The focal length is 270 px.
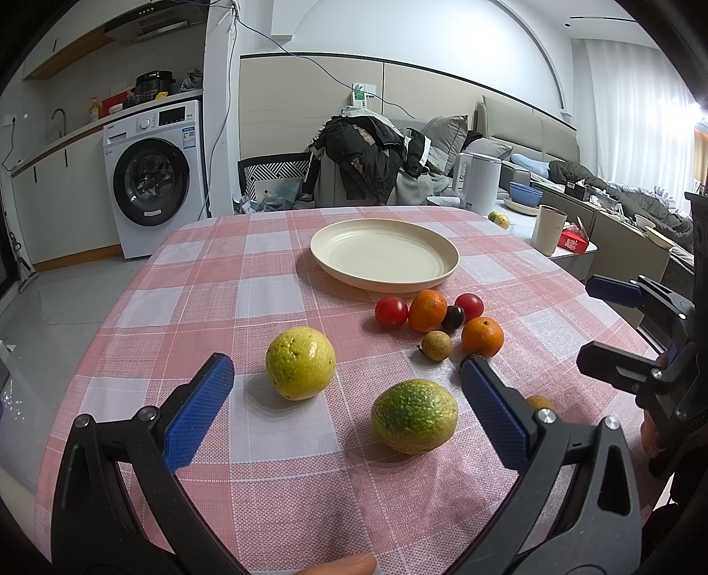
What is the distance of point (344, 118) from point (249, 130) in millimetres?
634

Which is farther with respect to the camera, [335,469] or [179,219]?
[179,219]

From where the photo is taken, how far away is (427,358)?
0.676 feet

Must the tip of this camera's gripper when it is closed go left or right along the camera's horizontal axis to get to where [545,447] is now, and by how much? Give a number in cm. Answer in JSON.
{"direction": "right", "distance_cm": 5.3}

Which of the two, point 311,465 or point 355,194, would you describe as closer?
point 311,465

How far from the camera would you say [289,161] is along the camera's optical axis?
152.3 centimetres

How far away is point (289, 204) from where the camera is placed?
1.535 meters

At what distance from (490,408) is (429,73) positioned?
204.3 cm

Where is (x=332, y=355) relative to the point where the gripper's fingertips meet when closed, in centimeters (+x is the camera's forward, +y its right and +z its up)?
(3.6, -0.9, -1.4)

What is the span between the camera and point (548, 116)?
5.856 feet

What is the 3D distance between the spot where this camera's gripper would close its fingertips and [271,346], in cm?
5.5

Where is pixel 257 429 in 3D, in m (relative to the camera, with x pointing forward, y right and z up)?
(0.145, -0.056, -0.095)

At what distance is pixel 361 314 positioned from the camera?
253mm

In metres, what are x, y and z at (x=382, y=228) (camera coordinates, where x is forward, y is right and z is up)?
(0.406, 0.054, 0.074)

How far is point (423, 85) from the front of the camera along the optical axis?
1.458m

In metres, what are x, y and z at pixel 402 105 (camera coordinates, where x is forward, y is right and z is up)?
(1.517, 0.373, 1.139)

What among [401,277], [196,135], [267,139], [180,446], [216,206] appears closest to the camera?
[180,446]

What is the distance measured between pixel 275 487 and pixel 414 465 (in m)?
0.081

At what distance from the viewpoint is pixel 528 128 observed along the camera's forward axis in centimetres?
167.3

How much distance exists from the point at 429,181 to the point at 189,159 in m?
1.126

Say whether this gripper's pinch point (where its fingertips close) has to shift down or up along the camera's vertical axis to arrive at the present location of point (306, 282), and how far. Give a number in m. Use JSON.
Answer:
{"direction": "up", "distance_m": 0.029}

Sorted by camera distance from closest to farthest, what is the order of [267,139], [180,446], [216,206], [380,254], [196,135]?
[180,446] → [380,254] → [196,135] → [216,206] → [267,139]

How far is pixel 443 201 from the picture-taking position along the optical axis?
0.974 meters

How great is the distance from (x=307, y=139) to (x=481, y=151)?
104.0 centimetres

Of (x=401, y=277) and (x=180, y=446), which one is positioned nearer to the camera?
(x=180, y=446)

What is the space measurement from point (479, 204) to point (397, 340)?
822 mm

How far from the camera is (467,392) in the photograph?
0.318 ft
